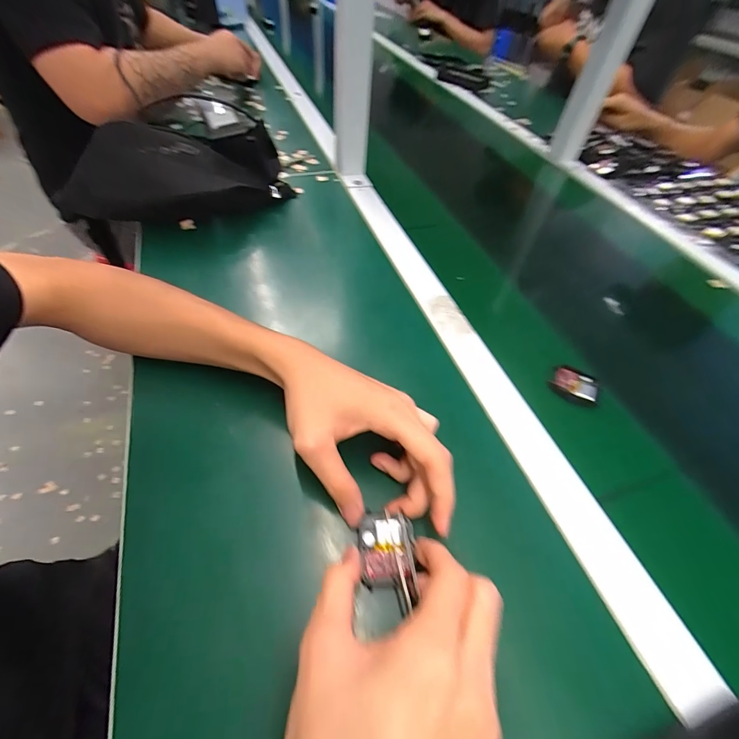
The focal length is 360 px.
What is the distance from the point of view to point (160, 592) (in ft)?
0.787

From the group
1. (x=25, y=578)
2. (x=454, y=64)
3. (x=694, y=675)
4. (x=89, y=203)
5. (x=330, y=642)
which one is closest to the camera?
(x=330, y=642)

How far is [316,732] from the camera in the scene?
0.517ft

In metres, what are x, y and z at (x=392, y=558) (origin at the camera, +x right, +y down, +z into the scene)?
(0.016, 0.127, 0.246)

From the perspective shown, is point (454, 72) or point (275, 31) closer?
point (454, 72)

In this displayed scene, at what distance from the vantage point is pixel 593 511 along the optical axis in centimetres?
28.3

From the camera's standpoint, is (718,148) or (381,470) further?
(718,148)

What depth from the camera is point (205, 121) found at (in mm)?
666

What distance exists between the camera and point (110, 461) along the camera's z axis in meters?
1.051

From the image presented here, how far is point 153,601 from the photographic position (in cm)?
23.6

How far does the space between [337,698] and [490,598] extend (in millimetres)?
92

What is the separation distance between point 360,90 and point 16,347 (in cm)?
135.6

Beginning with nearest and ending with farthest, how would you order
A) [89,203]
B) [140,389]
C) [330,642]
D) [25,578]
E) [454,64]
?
1. [330,642]
2. [140,389]
3. [25,578]
4. [89,203]
5. [454,64]

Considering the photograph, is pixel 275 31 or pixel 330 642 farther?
pixel 275 31

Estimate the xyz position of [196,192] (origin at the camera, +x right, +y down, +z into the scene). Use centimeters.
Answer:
(-21.5, -22.0, 45.3)

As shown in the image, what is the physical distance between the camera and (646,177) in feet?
2.176

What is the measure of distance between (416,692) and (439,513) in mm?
97

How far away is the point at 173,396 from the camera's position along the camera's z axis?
32.7 centimetres

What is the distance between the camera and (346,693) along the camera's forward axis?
16.2 centimetres

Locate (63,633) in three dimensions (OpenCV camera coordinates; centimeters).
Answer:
(-27.1, 23.4, 32.3)

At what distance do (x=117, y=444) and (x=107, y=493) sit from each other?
159mm

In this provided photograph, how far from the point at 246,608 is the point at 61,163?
3.207 feet

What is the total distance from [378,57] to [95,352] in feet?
5.210
